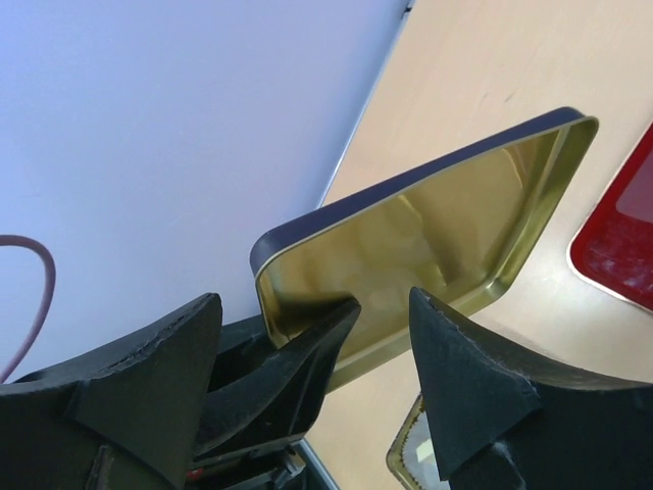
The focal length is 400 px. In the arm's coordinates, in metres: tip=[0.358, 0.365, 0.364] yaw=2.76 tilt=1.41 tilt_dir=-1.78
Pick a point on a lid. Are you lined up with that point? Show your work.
Lid: at (452, 227)
Going straight down, the gripper lands at: (596, 382)
Offset right in the picture ≈ 0.011 m, ignoring height (the point only appears left of the landing spot because of the viewpoint)
Offset up in the picture ≈ 0.062 m
Picture right, in the arm's axes = (cos(yaw), sin(yaw)) = (cos(2.76), sin(2.76)) = (-0.928, 0.372)
Picture up, in the arm's axes = (-sin(yaw), cos(yaw)) = (-0.372, -0.928)
Move = offset right * picture right + offset up * picture up = 0.011 * (-0.928, 0.372) + 0.062 * (-0.372, -0.928) = (-0.033, -0.053) m
Goal = tip + move = (0.358, 0.365) + (-0.033, -0.053) = (0.325, 0.312) m
Length of the move = sqrt((-0.033)^2 + (-0.053)^2) = 0.062 m
Lined up (within 0.02 m)? 0.062 >= 0.02, so no
